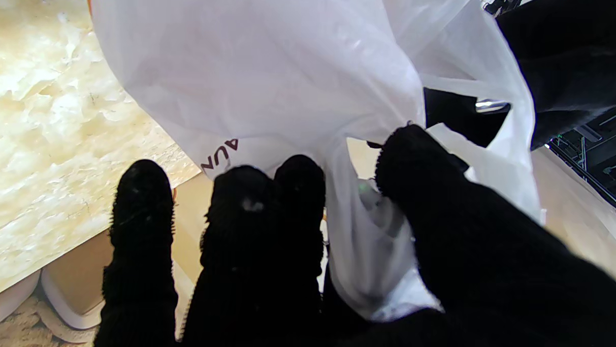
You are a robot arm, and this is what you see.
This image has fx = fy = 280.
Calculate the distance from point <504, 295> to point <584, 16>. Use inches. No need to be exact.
7 in

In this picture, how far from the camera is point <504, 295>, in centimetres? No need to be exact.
5 cm

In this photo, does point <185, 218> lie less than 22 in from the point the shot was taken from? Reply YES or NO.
YES

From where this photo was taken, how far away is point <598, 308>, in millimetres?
47 mm

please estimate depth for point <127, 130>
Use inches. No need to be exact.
11 in

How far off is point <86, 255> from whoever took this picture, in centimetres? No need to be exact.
36 cm

